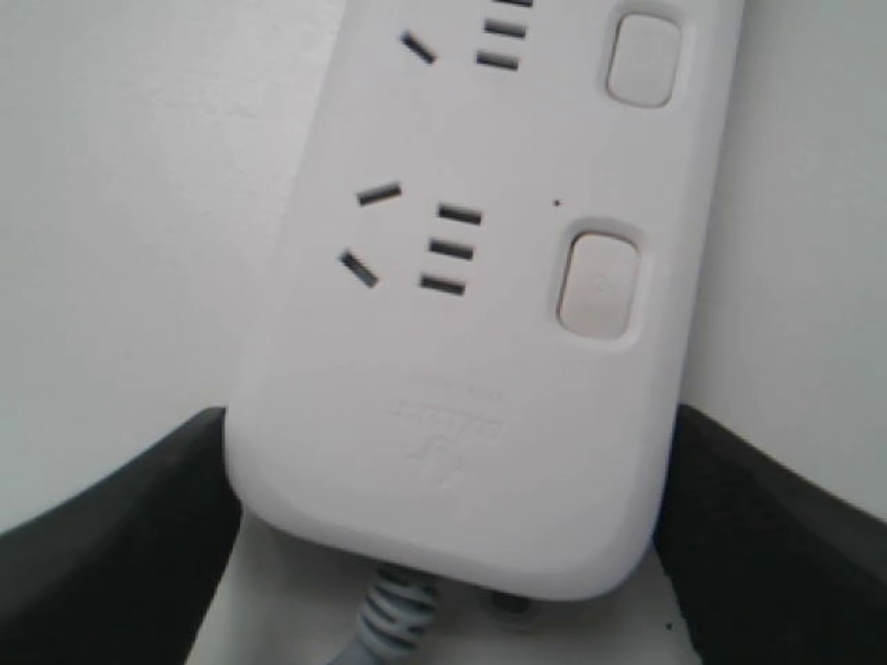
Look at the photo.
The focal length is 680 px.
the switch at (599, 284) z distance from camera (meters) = 0.112
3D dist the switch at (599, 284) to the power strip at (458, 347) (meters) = 0.026
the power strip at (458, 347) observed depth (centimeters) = 10.8
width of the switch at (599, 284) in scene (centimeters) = 1.2
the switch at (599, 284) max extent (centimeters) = 1.8
